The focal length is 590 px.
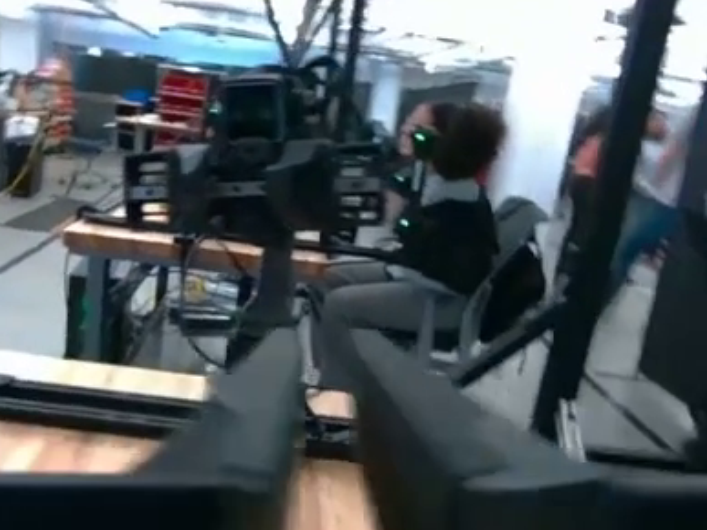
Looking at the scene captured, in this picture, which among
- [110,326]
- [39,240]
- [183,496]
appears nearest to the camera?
[183,496]

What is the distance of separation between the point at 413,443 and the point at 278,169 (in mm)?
350

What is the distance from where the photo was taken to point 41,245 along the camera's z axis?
13.671 ft

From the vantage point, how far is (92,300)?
1.94m

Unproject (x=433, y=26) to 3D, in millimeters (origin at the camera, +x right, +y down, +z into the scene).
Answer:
(636, -1939, 4875)

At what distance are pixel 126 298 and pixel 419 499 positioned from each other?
231.9 centimetres

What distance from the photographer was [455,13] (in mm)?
4849

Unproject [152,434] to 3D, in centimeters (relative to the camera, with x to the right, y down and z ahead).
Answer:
(-24.6, 20.7, 70.1)

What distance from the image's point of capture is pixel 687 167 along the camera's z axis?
323.9 centimetres

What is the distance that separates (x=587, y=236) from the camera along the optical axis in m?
0.70

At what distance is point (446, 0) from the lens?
4.83m

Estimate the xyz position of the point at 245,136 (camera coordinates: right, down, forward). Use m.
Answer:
(-0.077, -0.091, 0.412)

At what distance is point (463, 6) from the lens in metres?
4.83

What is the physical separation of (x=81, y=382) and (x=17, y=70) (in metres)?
5.27

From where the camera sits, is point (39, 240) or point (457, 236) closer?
point (457, 236)

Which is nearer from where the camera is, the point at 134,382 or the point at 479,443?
the point at 479,443

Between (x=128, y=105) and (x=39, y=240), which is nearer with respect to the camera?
(x=39, y=240)

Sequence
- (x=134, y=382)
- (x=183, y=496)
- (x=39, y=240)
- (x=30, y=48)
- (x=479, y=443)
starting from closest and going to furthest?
(x=183, y=496)
(x=479, y=443)
(x=134, y=382)
(x=39, y=240)
(x=30, y=48)

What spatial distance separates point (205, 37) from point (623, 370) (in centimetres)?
417.1

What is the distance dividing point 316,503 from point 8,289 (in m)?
3.29

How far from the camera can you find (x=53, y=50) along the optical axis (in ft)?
16.20

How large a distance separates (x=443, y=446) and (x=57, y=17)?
5.91 meters

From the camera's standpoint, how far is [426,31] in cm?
488.9
